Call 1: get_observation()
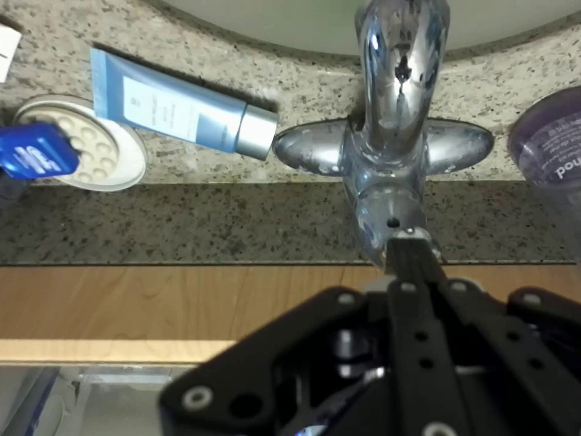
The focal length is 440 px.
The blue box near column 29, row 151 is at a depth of 297 millimetres.
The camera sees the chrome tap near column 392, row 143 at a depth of 232 millimetres.
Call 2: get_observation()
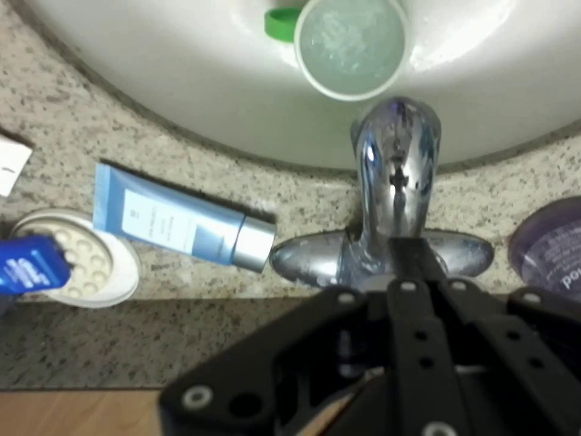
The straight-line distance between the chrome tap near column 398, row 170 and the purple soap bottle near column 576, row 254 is 143 millimetres.
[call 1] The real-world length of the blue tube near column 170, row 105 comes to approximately 119 millimetres.
